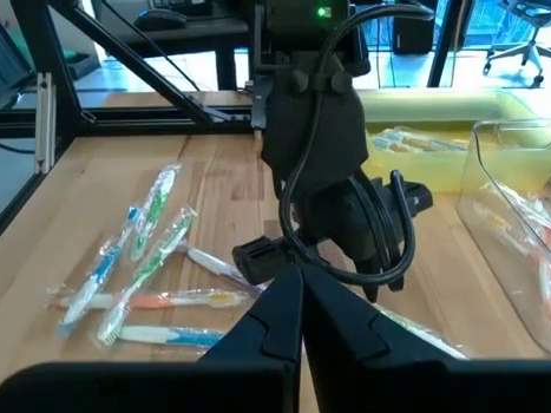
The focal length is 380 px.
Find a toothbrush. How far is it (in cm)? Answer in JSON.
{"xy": [100, 273], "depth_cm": 39.0}
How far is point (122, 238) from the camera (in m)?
0.434
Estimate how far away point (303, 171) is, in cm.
23.7
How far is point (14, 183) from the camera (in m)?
0.554
